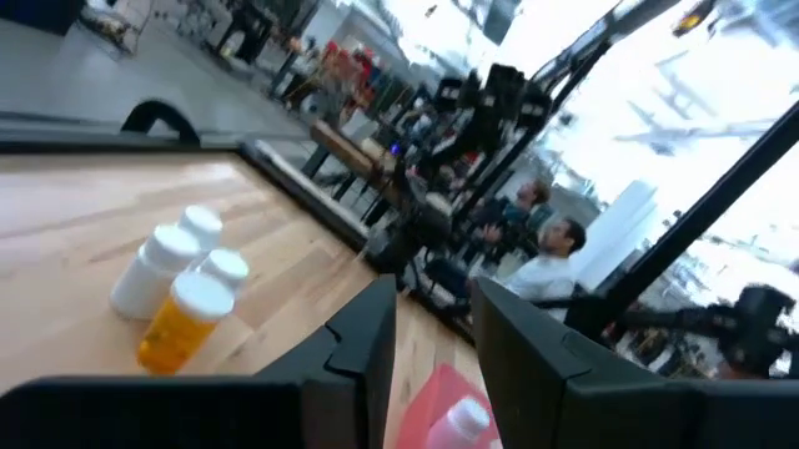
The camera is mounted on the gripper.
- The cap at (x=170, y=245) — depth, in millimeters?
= 309
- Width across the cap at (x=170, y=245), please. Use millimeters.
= 34
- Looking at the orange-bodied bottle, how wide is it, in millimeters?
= 40
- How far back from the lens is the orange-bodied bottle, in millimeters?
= 284
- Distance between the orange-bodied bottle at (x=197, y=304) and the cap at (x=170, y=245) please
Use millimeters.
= 59
